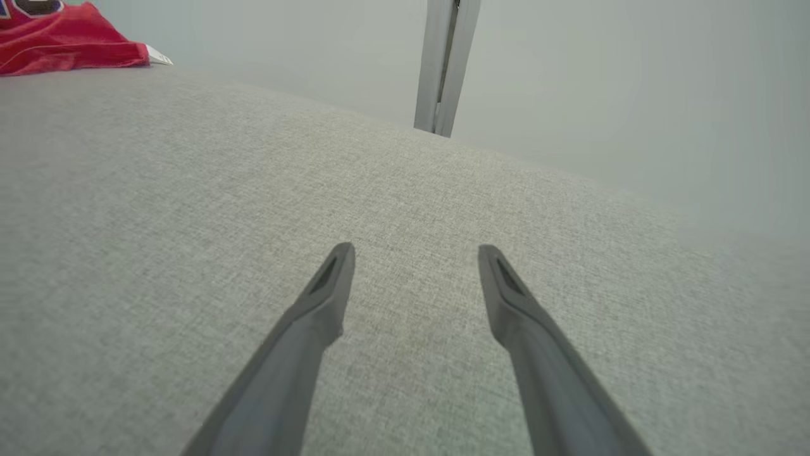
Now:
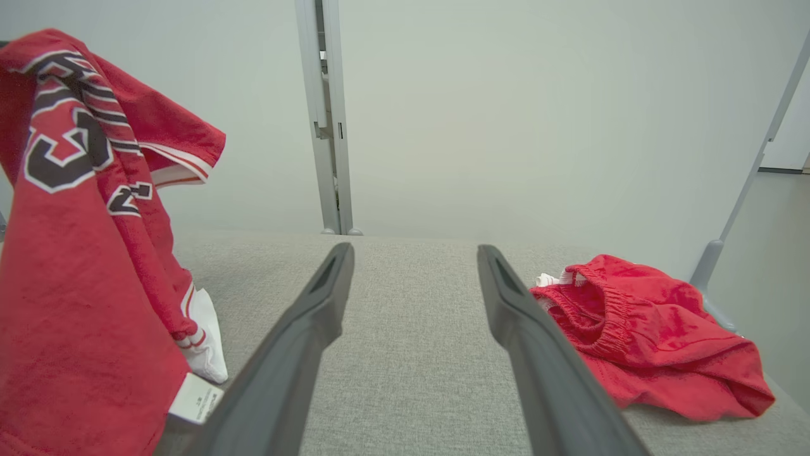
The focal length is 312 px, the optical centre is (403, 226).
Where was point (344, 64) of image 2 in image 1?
out of view
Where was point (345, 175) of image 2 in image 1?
[461, 57]
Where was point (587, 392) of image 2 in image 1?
on the gripper
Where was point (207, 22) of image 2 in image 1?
out of view
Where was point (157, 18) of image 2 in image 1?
out of view
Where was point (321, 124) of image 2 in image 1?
out of view
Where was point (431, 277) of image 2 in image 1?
[641, 264]
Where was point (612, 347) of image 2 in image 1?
out of view
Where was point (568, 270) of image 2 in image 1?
out of view
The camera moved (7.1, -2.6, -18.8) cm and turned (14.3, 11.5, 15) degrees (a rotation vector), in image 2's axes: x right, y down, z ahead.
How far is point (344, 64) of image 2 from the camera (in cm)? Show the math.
Same point in image 1: out of view, so can't triangulate
Depth ≈ 65.6 cm
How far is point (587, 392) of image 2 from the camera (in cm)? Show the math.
Same point in image 1: it moves with the camera, so can't triangulate
Depth ≈ 5.8 cm
